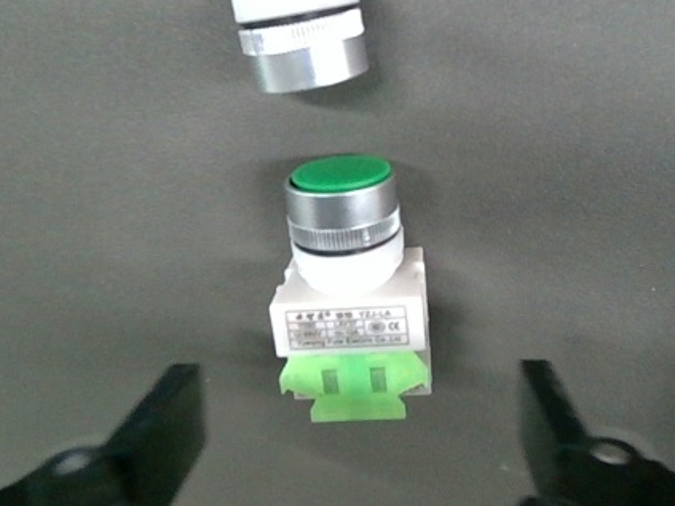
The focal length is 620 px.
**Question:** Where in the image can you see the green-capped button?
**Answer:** <347, 264>

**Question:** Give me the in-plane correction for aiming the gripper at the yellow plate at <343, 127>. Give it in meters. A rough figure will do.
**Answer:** not in this picture

